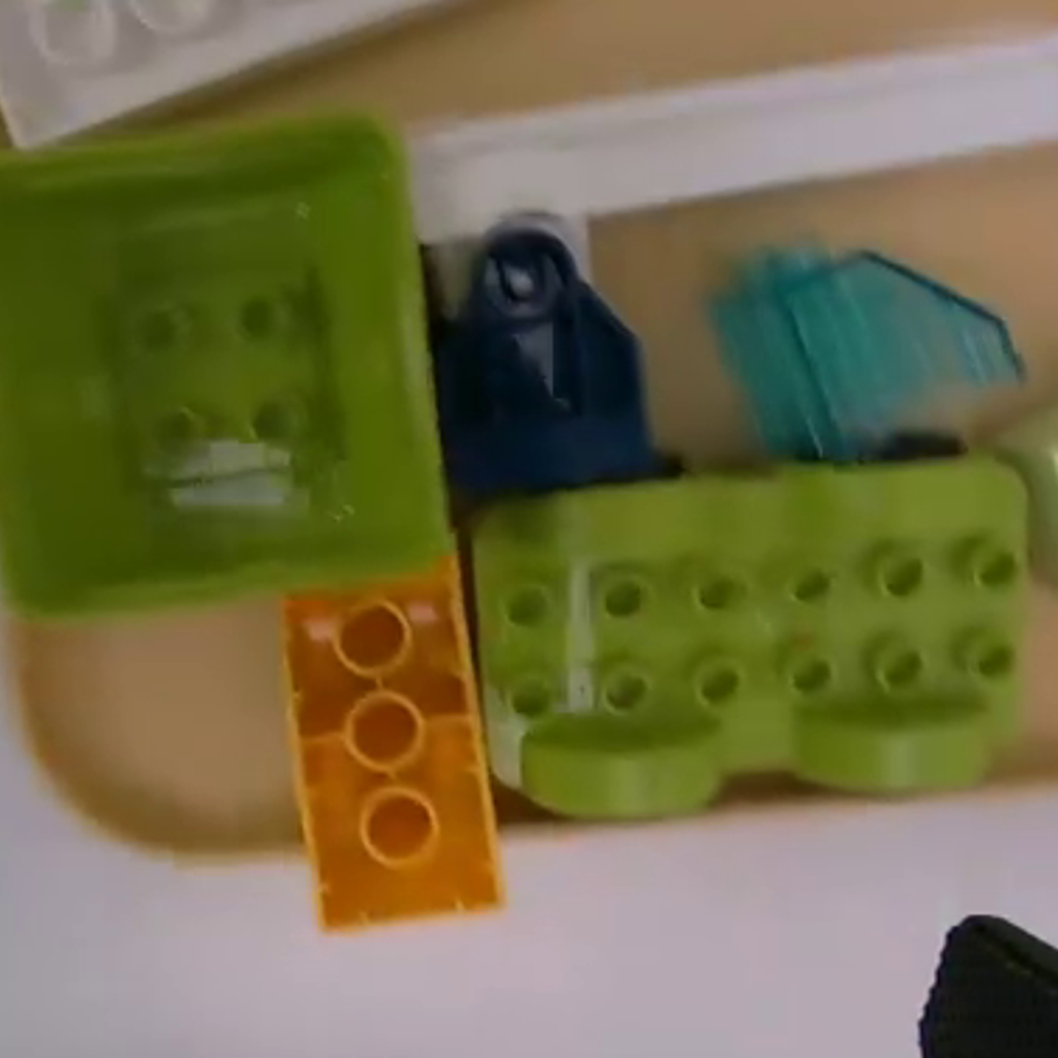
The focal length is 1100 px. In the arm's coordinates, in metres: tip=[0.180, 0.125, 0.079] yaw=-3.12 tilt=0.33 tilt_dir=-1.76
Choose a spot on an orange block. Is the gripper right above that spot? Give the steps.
Orange block: pixel (383, 711)
Spot straight below the gripper: (364, 725)
Error right in the picture ≈ 0.004 m
Error up in the picture ≈ 0.002 m
Picture right, in the arm's axes = (cos(yaw), sin(yaw)) = (cos(-3.12), sin(-3.12)) = (-1.000, -0.022)
Picture up, in the arm's axes = (-sin(yaw), cos(yaw)) = (0.022, -1.000)
Move = error right × picture right + error up × picture up = 0.004 × (-1.000, -0.022) + 0.002 × (0.022, -1.000) = (-0.004, -0.002) m
Target = tip + move = (0.180, 0.125) + (-0.004, -0.002) = (0.176, 0.123) m
Length of the move = √((-0.004)² + (-0.002)²) = 0.004 m
Lined up (within 0.02 m)? 0.004 < 0.02, so yes
